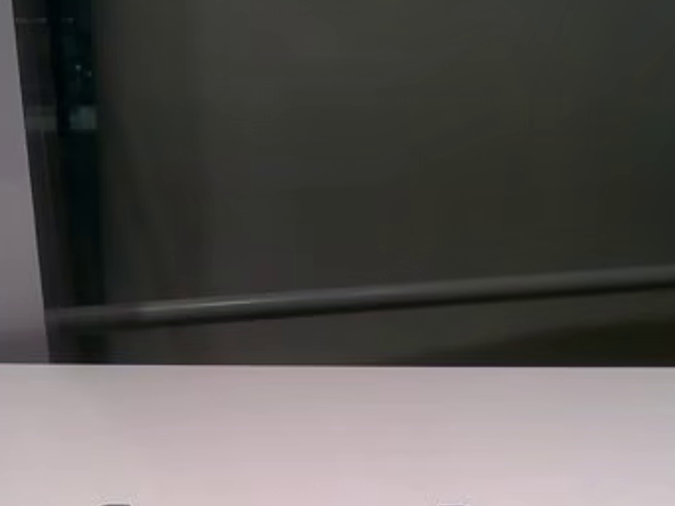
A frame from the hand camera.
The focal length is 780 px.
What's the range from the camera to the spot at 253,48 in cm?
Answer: approximately 84.2 cm
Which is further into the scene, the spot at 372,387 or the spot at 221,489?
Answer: the spot at 372,387
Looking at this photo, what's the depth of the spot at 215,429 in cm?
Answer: approximately 40.8 cm
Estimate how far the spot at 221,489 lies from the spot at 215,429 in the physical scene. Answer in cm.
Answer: approximately 5.6 cm
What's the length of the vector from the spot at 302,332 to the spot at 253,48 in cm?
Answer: approximately 34.4 cm
